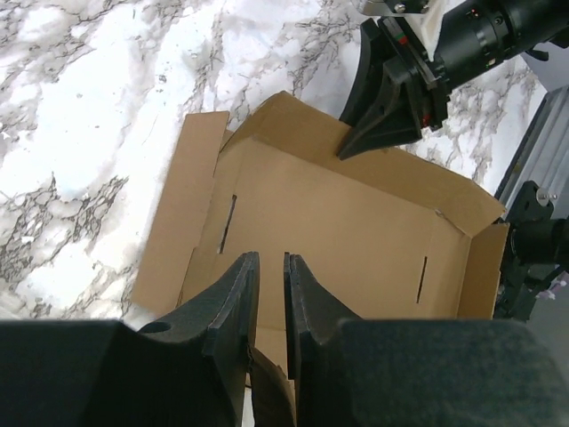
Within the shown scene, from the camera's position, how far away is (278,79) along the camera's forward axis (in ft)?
1.264

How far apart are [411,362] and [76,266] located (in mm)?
325

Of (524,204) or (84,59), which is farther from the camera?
(524,204)

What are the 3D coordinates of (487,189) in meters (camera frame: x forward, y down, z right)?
(0.506, -0.041, 0.293)

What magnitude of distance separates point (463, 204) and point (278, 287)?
25.0 centimetres

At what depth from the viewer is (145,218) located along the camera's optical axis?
0.319m

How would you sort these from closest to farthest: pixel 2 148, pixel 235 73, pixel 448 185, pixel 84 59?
pixel 2 148 < pixel 84 59 < pixel 235 73 < pixel 448 185

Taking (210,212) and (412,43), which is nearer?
(412,43)

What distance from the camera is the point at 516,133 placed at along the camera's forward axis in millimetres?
543

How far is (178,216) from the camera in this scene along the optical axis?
0.970 feet

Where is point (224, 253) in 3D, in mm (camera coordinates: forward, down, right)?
(339, 35, -61)

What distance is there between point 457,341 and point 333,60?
43.5cm

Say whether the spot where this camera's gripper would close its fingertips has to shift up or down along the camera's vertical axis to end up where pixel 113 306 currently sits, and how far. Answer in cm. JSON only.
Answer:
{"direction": "down", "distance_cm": 5.9}

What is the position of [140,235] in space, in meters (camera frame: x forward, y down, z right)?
(0.316, 0.016, -0.134)

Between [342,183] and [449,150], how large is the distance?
0.636ft

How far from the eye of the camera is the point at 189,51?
348 mm

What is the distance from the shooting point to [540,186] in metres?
0.557

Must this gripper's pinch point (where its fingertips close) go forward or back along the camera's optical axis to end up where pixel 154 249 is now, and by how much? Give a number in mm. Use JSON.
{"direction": "forward", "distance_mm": 151}

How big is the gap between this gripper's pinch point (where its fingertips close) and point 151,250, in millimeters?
189

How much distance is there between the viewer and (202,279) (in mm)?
328

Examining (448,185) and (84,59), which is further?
(448,185)

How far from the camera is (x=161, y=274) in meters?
0.288

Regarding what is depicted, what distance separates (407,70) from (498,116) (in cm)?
37.1

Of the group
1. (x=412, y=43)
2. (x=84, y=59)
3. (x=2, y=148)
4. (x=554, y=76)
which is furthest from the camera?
(x=554, y=76)

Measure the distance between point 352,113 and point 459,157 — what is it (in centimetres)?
23.8

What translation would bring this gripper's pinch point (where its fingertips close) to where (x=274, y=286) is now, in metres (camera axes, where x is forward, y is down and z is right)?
(0.207, 0.051, -0.007)

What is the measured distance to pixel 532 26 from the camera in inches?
9.86
